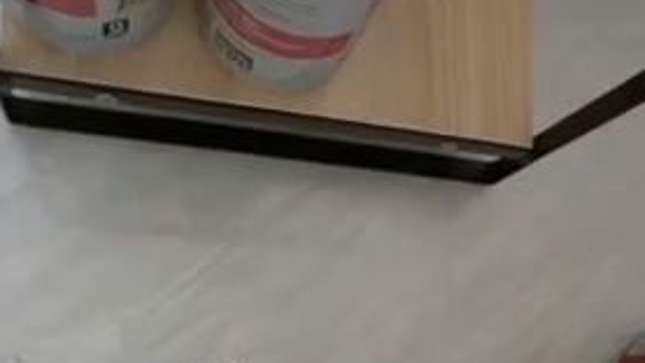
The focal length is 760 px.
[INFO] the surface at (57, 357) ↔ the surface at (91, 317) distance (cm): 2
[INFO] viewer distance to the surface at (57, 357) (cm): 28
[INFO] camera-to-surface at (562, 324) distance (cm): 33
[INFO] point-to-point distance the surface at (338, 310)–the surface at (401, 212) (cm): 5
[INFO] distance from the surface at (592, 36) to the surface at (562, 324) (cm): 15
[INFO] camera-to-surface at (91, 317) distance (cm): 29
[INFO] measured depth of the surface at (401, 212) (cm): 33
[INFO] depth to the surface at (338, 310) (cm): 31
